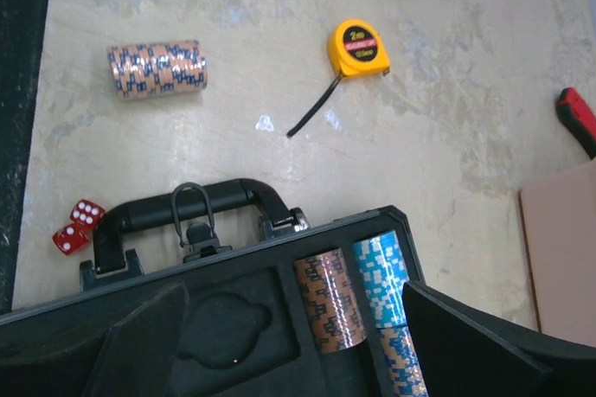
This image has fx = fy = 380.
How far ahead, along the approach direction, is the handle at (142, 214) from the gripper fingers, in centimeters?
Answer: About 11.0 cm, forward only.
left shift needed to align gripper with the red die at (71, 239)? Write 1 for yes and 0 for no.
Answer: 1
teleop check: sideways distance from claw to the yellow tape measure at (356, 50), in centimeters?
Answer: Maybe 6.2 cm to the right.
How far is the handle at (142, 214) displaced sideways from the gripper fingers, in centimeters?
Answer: About 11.2 cm to the left.
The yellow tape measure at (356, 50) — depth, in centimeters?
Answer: About 37.1 cm from the camera.
